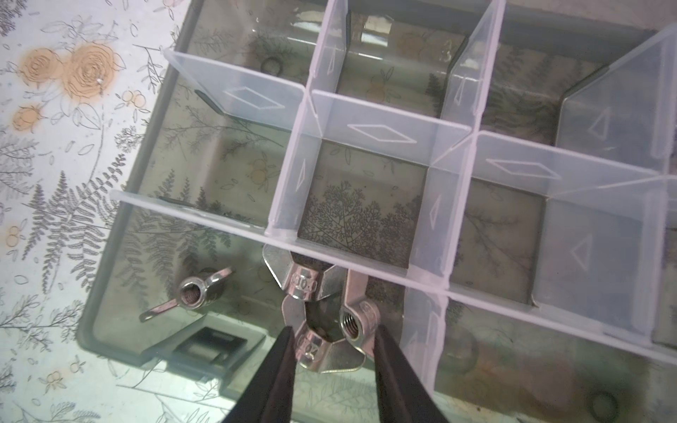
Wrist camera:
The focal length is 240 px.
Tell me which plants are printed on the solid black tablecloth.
It's whitish, not black, with ferns, leaves and flowers.

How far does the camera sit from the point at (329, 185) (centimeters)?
15.7 centimeters.

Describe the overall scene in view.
A see-through plastic box split by upright dividers sits on a pale surface printed with ferns, leaves and flowers. Several metal wing nuts lie in the compartments nearest the camera, while most of the others look empty. Dark gripper fingertips poke in from the bottom edge.

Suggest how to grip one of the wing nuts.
Pinch it gently by a wing or its round body, keeping clear of the dividers.

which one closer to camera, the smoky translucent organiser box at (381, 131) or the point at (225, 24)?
The smoky translucent organiser box at (381, 131).

